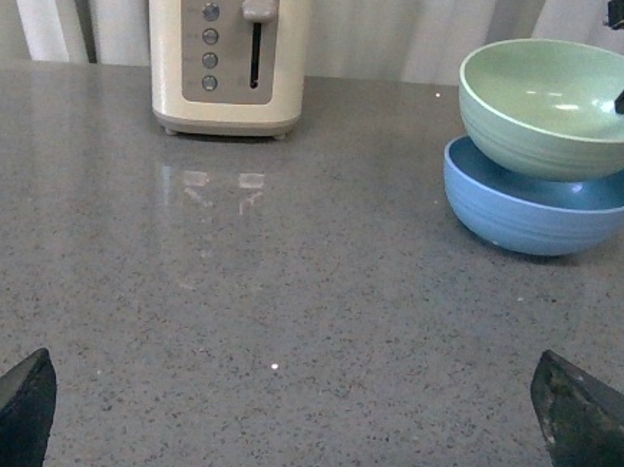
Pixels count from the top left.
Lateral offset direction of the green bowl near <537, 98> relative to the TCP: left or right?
Right.

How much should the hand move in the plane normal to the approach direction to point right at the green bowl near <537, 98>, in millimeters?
231 mm to the right / 51 mm down.

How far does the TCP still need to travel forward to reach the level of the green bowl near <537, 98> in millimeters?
Roughly 372 mm.

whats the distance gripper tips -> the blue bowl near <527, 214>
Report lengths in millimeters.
Roughly 329 mm.

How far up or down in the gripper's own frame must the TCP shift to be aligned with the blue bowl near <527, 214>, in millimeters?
96 mm down.

